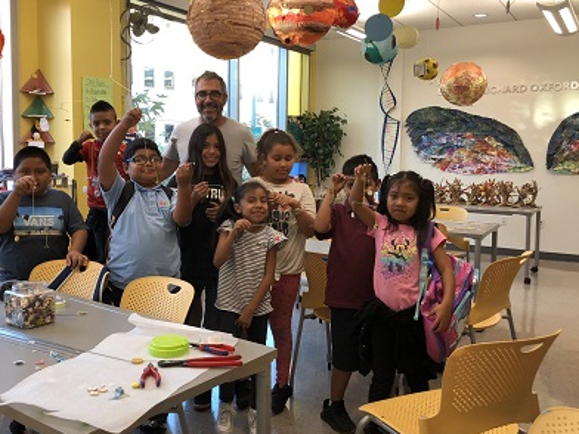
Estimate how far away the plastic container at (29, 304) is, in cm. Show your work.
Edge pixels: (3, 304), (56, 304)
True size parallel to the image plane: about 16.3 cm
Size in the image = 56 - 3 = 53 px
Focal length: about 570 px
Depth = focal length * true size / size in the image = 570 * 16.3 / 53 = 175.3 cm
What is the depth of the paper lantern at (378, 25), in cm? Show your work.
Edge pixels: (364, 27), (393, 27)
True size parallel to the image plane: about 18.3 cm
Size in the image = 393 - 364 = 29 px
Depth = focal length * true size / size in the image = 570 * 18.3 / 29 = 359.7 cm
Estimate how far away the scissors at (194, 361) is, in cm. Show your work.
Edge pixels: (157, 364), (241, 360)
True size parallel to the image plane: about 21.2 cm
Size in the image = sqrt((241 - 157)^2 + (364 - 360)^2) = 84 px
Depth = focal length * true size / size in the image = 570 * 21.2 / 84 = 143.9 cm
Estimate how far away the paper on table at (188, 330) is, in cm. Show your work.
Edge pixels: (128, 320), (236, 343)
True size parallel to the image plane: about 33.2 cm
Size in the image = sqrt((236 - 128)^2 + (343 - 320)^2) = 110 px
Depth = focal length * true size / size in the image = 570 * 33.2 / 110 = 172.0 cm
